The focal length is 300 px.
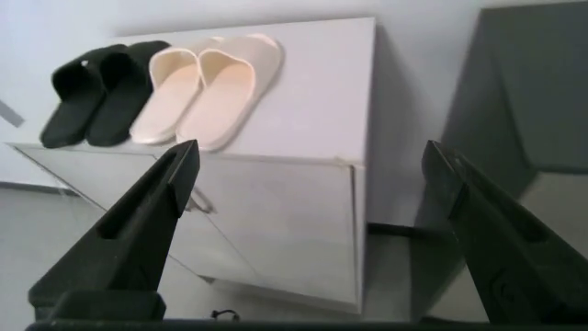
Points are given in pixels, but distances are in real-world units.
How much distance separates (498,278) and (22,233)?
1751 mm

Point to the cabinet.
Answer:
[322,74]

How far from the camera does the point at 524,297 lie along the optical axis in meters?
0.069

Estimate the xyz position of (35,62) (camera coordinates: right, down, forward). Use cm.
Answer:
(-72.6, -28.4, 84.1)

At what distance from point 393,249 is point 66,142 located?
985mm

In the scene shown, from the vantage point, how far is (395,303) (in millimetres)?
995

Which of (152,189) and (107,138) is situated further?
(107,138)

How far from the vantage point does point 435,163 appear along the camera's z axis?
0.374 feet

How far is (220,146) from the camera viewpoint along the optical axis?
40.4 centimetres

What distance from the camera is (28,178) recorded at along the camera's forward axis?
1381 mm

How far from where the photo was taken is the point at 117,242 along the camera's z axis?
0.072 meters

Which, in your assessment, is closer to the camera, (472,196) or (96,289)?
(96,289)

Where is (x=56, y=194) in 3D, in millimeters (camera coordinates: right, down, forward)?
(-1065, 140, 1342)

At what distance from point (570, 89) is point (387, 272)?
83.6 cm

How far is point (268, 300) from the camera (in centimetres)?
103.9

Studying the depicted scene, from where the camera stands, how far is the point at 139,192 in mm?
89

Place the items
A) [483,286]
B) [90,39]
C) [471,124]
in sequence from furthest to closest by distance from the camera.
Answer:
[90,39], [471,124], [483,286]

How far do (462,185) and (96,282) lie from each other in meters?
0.102
